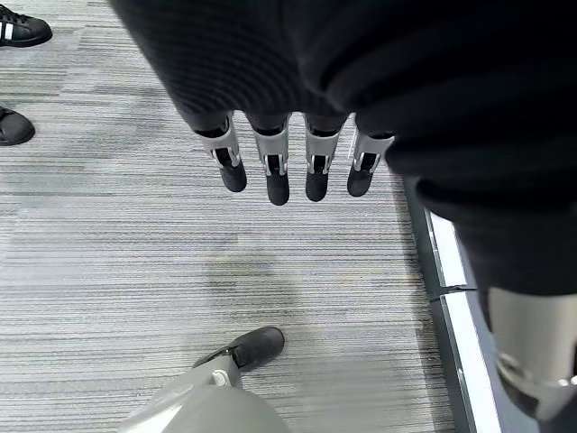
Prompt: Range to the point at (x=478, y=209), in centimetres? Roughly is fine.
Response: 6

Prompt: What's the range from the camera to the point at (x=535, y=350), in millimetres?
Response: 72

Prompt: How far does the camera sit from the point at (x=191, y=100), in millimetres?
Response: 83

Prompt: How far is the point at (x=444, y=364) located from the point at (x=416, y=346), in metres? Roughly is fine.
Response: 0.05

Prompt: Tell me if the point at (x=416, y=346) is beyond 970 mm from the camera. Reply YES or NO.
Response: NO

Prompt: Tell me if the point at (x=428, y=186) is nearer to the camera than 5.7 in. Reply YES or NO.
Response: YES

